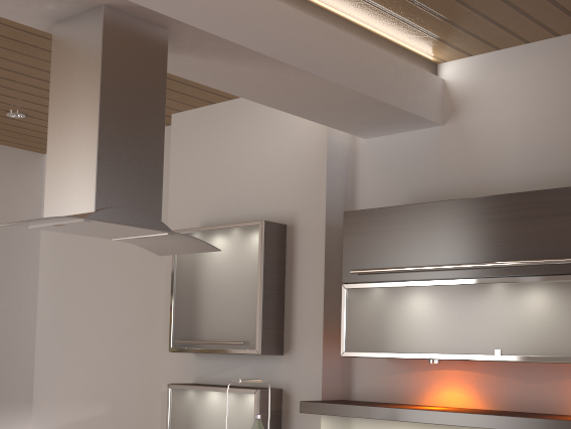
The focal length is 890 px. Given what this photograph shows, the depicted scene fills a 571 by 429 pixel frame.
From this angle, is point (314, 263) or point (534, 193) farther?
point (314, 263)

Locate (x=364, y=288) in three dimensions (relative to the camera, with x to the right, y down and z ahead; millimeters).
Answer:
(317, 298, 3587)

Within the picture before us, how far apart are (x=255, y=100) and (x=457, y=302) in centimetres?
109

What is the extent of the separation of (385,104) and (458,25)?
0.39m

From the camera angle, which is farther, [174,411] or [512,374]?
[174,411]

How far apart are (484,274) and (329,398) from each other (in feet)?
3.34

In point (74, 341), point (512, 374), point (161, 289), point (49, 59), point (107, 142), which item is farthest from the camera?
point (74, 341)

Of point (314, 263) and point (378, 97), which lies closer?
point (378, 97)

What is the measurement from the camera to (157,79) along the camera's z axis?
271cm

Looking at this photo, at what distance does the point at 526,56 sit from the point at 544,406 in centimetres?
137

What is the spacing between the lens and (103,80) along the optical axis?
2551 mm

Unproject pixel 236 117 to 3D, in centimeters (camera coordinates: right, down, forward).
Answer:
(-24, -47, 443)

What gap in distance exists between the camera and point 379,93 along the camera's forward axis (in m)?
3.47

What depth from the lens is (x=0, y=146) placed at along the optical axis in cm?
552

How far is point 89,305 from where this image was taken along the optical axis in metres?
5.25

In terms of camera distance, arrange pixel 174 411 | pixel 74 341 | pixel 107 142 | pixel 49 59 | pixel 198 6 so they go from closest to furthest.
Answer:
pixel 107 142 < pixel 198 6 < pixel 49 59 < pixel 174 411 < pixel 74 341

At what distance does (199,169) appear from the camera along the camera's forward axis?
4.55m

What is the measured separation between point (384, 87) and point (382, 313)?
34.6 inches

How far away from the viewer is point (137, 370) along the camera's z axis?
16.1 feet

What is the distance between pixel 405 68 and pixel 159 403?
226 cm

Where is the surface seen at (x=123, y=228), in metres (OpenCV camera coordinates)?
(-0.47, 0.04, 2.59)

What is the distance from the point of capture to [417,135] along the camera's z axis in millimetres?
3893

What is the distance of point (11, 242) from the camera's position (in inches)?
217
